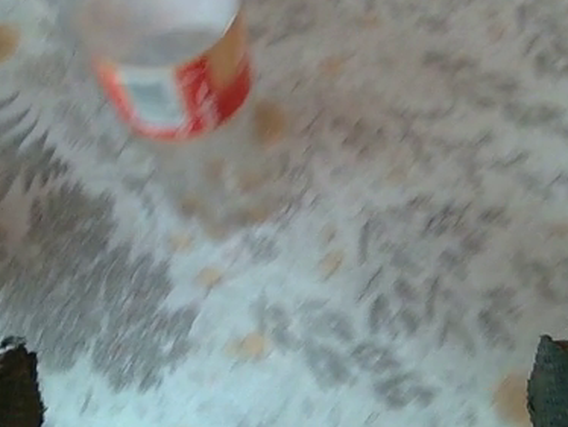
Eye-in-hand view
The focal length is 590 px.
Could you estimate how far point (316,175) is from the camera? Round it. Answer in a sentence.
Along the camera's viewing axis, point (316,175) is 0.36 meters out.
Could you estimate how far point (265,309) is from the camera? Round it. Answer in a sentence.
Along the camera's viewing axis, point (265,309) is 0.33 meters out.
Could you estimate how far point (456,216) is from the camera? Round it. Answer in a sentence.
Along the camera's viewing axis, point (456,216) is 0.34 meters out.
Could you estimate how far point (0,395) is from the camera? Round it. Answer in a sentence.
Along the camera's viewing axis, point (0,395) is 0.08 meters out.
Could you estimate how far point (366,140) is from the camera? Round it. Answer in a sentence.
Along the camera's viewing axis, point (366,140) is 0.37 meters out.
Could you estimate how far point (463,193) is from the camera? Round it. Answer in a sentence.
Along the camera's viewing axis, point (463,193) is 0.35 meters out.
